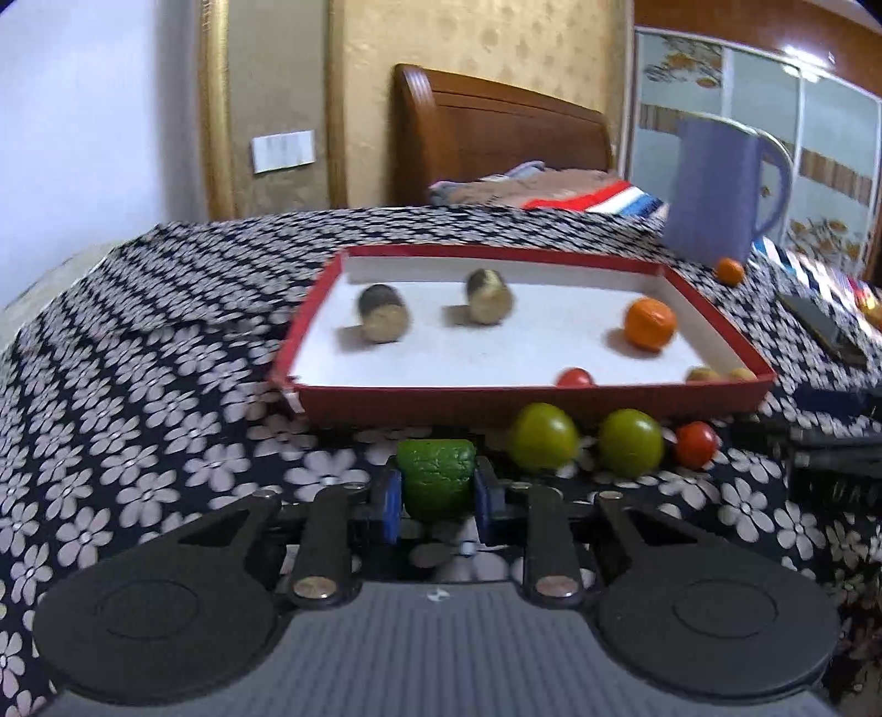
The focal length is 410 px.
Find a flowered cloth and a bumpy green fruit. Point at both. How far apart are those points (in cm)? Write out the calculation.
Flowered cloth: at (138, 386), depth ~ 24.3 cm
Bumpy green fruit: at (436, 474), depth ~ 13.6 cm
Difference across the image ~ 21.9 cm
Depth difference = 24.3 - 13.6 = 10.7 cm
Straight-line distance = sqrt(difference across the image**2 + depth difference**2) = sqrt(21.9**2 + 10.7**2) = 24.4 cm
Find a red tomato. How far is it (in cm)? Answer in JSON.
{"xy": [695, 444], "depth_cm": 19.1}
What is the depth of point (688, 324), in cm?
32.4
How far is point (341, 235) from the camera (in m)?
0.515
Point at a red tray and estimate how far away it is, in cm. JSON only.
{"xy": [528, 397], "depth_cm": 20.4}
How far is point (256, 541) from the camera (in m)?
0.073
